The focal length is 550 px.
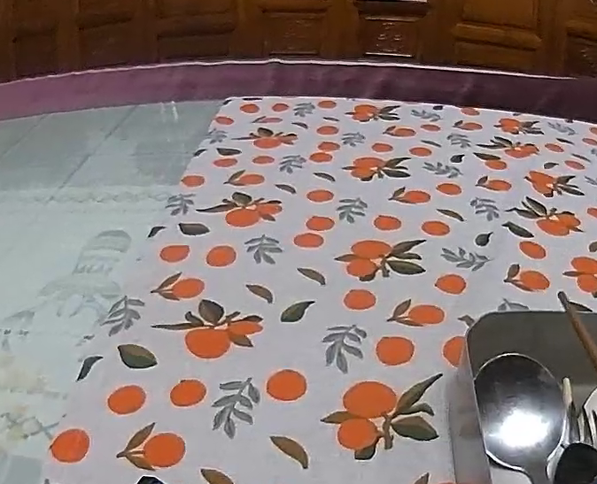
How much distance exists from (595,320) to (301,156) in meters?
0.329

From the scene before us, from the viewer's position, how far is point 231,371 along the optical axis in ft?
0.959

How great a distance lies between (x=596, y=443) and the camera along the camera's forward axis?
21.2 centimetres

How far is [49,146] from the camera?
590mm

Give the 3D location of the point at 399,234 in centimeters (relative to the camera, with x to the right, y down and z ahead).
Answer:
(7.5, -0.6, 40.0)

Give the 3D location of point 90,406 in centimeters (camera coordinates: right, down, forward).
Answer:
(-11.6, 8.5, 27.4)

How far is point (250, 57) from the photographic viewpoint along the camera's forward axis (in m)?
1.244

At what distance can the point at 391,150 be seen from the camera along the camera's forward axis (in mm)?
519

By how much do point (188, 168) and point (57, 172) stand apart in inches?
6.06

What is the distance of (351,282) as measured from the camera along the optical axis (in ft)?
1.157

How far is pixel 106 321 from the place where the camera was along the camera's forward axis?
32.9cm

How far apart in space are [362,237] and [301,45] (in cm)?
94.2

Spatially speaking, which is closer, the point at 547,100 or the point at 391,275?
the point at 391,275

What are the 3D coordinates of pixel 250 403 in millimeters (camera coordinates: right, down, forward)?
(-26, 83, 274)

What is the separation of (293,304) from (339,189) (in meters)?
0.150

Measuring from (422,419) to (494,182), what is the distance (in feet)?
0.912

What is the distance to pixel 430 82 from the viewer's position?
3.386ft

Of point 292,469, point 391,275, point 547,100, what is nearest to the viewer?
point 292,469

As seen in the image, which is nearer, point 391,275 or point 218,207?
point 391,275

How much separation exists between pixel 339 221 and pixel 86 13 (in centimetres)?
118.5

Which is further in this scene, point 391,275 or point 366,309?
point 391,275

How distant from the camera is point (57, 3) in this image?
1254mm

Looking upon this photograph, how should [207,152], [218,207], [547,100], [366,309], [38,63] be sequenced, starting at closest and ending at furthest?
[366,309] → [218,207] → [207,152] → [547,100] → [38,63]
